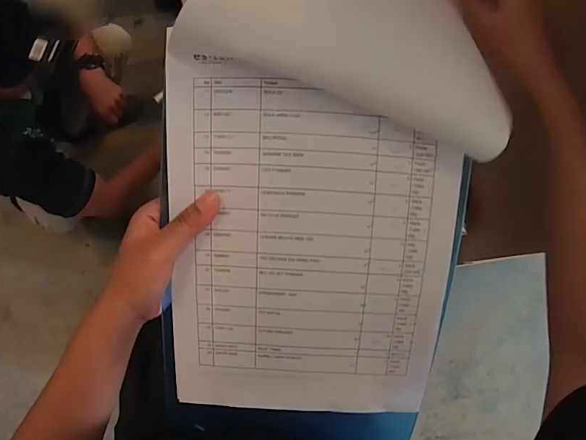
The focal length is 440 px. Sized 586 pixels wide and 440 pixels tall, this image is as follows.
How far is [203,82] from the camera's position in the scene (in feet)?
0.95

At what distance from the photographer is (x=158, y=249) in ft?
0.96

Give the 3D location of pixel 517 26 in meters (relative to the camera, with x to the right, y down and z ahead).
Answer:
(0.167, -0.148, 0.277)

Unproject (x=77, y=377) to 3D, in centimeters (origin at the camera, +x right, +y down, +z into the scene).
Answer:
(-16.5, 11.8, 29.5)

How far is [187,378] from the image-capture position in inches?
13.56

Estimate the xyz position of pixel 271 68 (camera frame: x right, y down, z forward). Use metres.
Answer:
(-0.012, -0.093, 0.260)

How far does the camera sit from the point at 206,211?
305 mm

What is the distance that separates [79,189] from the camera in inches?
34.64

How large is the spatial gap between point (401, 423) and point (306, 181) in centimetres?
23.3

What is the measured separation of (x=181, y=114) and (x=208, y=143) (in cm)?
2.8

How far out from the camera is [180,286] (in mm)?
327

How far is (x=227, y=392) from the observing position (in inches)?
13.62

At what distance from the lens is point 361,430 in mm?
361

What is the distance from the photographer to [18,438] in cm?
28.1
